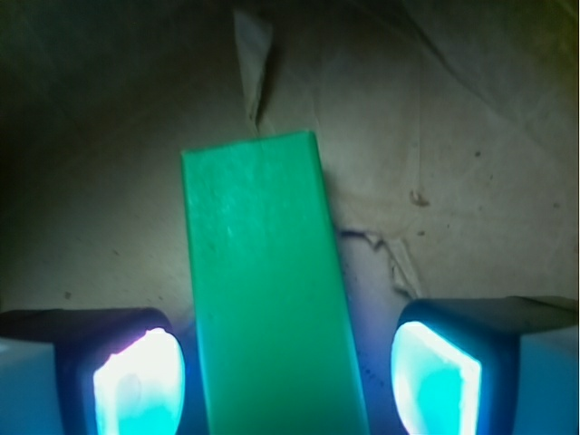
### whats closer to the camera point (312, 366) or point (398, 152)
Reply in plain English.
The closer one is point (312, 366).

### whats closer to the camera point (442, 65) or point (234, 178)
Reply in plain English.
The closer one is point (234, 178).

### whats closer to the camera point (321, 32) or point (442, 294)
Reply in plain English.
The closer one is point (442, 294).

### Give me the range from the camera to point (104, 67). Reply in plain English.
Depth: 0.096 m.

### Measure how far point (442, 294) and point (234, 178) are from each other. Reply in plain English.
That's roughly 0.054 m.

